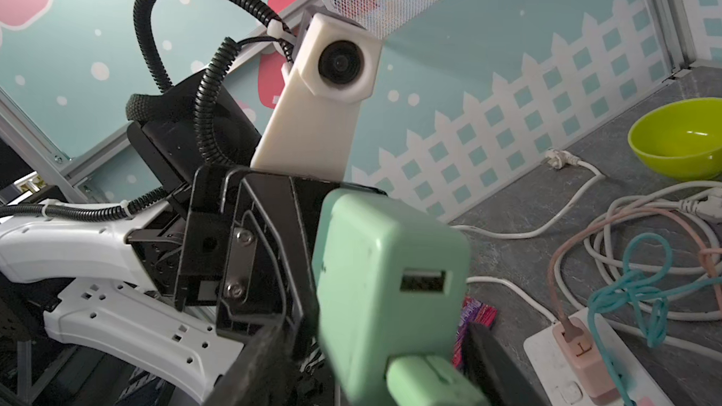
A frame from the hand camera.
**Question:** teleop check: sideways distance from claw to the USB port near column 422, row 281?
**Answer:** Roughly 10 mm right for the USB port near column 422, row 281.

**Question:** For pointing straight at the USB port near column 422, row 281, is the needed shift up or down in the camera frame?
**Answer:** In the picture, up.

